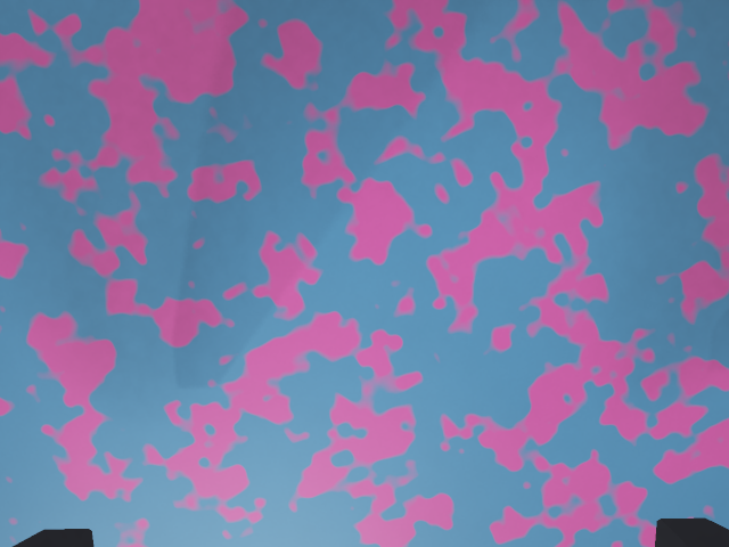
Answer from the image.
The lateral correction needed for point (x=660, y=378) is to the right.
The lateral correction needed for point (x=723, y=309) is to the right.
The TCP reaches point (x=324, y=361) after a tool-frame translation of 1.0 cm left, 2.4 cm up and 2.3 cm forward.
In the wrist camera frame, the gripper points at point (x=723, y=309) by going up.
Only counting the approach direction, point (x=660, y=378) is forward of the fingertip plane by 2.4 cm.
